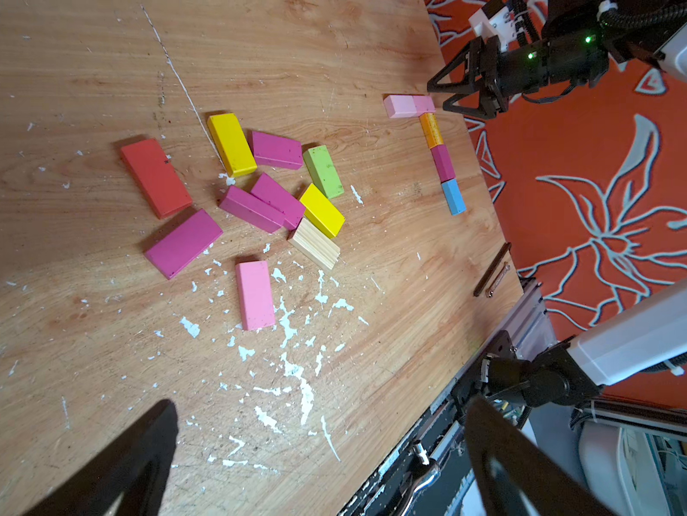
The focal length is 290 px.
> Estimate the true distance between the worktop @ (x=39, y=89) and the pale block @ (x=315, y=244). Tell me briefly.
About 25.9 centimetres apart.
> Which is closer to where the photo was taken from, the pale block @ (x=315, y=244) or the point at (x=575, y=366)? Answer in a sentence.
The pale block @ (x=315, y=244) is nearer the lens.
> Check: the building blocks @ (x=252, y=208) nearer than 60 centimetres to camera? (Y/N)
Y
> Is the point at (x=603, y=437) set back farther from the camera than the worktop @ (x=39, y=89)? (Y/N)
Y
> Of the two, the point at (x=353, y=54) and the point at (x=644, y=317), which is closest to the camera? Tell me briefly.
Should be the point at (x=644, y=317).
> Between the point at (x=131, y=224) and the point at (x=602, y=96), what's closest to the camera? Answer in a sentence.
The point at (x=131, y=224) is nearer the lens.
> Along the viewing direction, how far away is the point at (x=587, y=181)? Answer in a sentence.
The point at (x=587, y=181) sits about 59.7 centimetres away.
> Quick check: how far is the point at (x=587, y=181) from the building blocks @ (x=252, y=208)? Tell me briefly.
roughly 65.4 centimetres
